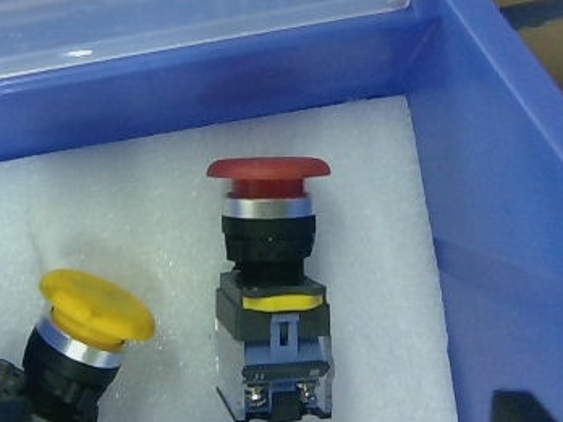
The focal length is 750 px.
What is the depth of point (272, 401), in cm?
21.8
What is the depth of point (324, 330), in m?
0.220
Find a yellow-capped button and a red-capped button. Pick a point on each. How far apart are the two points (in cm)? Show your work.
Yellow-capped button: pixel (97, 312), depth ≈ 21.6 cm
Red-capped button: pixel (259, 178), depth ≈ 22.1 cm
Offset across the image ≈ 6.1 cm
Depth offset = 22.1 − 21.6 = 0.5 cm
Distance = √(offset across the image² + depth offset²) = √(6.1² + 0.5²) = 6.1 cm
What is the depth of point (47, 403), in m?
0.224
